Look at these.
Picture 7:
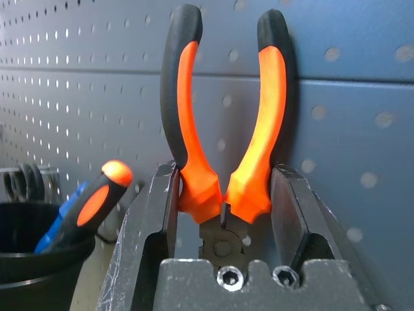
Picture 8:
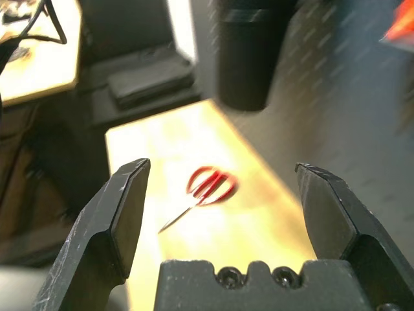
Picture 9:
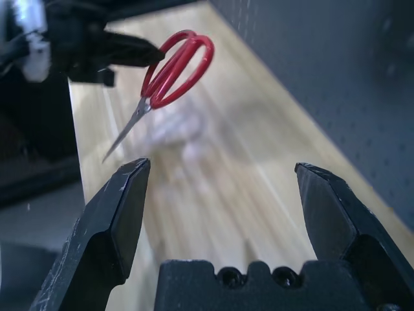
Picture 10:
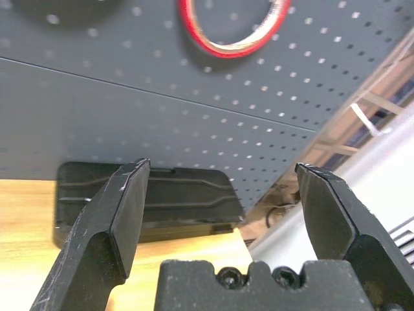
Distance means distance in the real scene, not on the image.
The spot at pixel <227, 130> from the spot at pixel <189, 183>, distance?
7.9 centimetres
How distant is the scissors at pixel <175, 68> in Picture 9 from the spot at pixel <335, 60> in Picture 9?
16.4 centimetres
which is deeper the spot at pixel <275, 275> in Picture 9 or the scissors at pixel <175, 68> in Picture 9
The scissors at pixel <175, 68> in Picture 9
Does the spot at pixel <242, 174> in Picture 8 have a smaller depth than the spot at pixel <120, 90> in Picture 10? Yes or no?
No
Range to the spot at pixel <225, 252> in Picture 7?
12.8 centimetres
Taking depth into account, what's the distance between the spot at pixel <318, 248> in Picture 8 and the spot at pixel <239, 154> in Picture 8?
44.0 centimetres
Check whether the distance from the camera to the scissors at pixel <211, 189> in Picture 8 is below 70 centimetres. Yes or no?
Yes
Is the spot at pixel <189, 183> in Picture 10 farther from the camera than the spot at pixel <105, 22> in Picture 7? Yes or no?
Yes
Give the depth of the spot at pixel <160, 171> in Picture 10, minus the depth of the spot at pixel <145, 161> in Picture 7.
10.8 centimetres
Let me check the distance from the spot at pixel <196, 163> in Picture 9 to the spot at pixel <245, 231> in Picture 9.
9.4 centimetres
